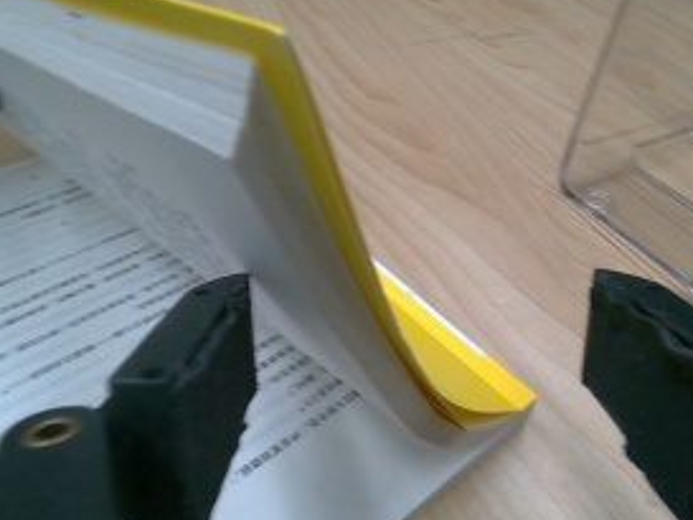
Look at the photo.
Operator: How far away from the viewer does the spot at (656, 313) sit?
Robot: 7.9 cm.
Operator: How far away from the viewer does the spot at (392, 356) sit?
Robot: 11.7 cm.
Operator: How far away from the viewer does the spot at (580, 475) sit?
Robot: 15.6 cm.
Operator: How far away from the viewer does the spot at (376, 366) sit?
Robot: 12.2 cm.
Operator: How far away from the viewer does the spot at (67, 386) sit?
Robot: 17.7 cm.
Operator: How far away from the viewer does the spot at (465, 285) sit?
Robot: 21.0 cm.
